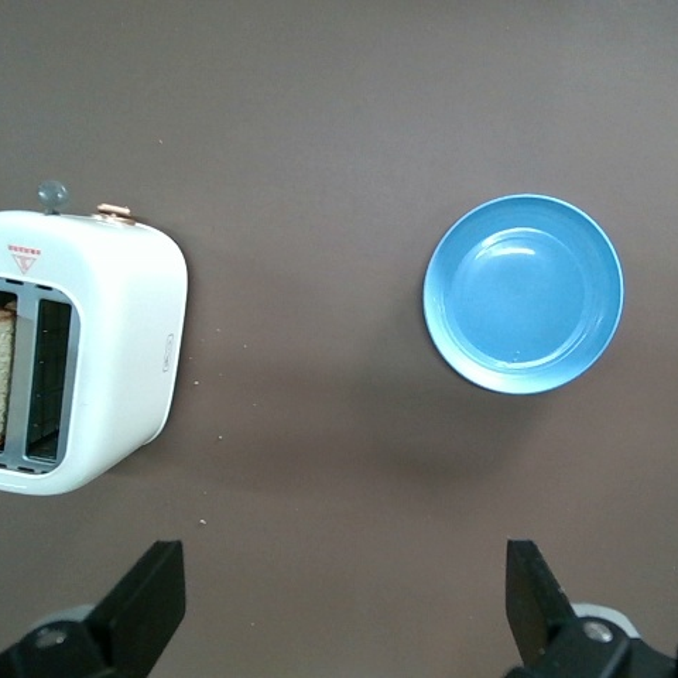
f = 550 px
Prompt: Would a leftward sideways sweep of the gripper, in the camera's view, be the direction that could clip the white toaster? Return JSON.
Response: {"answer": "yes"}

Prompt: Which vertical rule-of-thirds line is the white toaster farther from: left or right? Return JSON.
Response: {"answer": "right"}

